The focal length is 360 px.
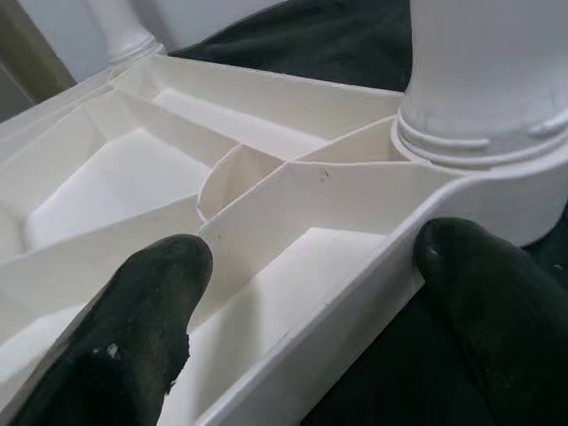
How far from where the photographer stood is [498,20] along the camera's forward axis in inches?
3.28

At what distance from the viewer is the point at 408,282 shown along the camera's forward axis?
0.096 meters

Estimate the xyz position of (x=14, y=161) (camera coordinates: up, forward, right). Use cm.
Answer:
(3.5, 26.1, -19.6)

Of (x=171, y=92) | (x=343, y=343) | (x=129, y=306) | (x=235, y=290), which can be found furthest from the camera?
(x=171, y=92)

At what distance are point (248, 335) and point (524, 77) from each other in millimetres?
114

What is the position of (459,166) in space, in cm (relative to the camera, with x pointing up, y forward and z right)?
(1.2, 10.0, 4.9)

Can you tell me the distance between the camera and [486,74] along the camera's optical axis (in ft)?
0.298

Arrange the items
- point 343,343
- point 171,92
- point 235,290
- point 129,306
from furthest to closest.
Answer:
point 171,92
point 235,290
point 343,343
point 129,306

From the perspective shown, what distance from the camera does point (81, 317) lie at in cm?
6.2

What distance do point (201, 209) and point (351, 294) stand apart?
0.082 meters

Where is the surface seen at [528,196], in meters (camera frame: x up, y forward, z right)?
(0.003, 0.095, 0.065)

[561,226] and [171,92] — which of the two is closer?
[561,226]

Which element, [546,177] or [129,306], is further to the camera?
[546,177]

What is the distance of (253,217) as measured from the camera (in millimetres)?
137

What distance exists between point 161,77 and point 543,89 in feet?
1.262

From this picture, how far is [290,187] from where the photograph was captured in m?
0.141

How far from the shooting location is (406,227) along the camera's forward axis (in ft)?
0.300

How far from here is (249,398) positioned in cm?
6.8

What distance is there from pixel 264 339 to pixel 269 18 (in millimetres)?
384

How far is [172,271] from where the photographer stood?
0.077 m

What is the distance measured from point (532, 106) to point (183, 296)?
98mm

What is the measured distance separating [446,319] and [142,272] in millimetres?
66
